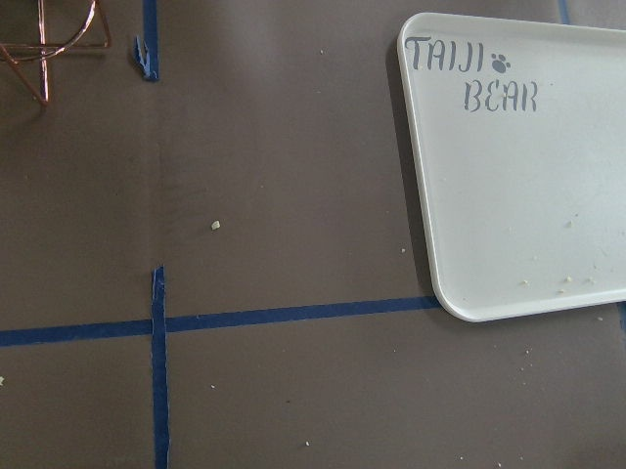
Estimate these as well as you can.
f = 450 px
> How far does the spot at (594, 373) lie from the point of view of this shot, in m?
Looks like 0.391 m.
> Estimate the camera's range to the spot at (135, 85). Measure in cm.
That's 32.8 cm.
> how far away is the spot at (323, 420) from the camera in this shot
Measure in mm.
The camera is 324 mm from the spot at (323, 420).
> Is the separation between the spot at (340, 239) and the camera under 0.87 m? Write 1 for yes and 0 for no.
1
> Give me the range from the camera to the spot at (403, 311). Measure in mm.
Close to 354 mm.
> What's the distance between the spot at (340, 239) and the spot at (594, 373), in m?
My estimate is 0.254 m.
